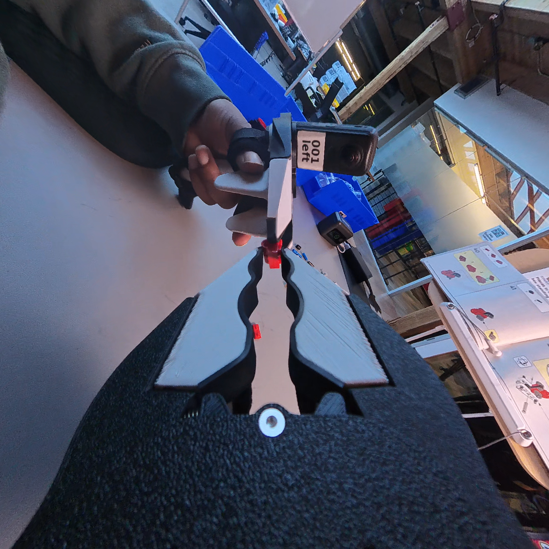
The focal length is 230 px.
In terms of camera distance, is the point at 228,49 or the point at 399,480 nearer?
the point at 399,480

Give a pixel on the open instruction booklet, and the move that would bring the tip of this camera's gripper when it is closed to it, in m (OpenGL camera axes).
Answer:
(490, 312), offset (0.364, -0.078, -0.236)

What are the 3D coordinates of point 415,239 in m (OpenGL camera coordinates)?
(2.751, 0.686, -4.509)

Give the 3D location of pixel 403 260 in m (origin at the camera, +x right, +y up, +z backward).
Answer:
(2.699, 0.285, -4.826)

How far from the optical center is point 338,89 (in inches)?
114.95

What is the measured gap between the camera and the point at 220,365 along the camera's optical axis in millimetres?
68

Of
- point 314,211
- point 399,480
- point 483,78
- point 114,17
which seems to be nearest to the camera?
point 399,480

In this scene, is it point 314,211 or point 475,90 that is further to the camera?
point 475,90

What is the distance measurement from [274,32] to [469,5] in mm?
3973

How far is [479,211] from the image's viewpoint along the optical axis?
3.754m

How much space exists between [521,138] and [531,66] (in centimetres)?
125.7

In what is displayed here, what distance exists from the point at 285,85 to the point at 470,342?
4.998m

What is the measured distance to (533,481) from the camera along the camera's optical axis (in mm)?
1411

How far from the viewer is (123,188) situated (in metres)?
0.217

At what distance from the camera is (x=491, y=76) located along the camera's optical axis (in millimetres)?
4207

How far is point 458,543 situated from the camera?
3.7 cm

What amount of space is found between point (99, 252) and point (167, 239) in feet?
0.205

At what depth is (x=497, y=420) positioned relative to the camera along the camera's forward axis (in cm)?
34.1
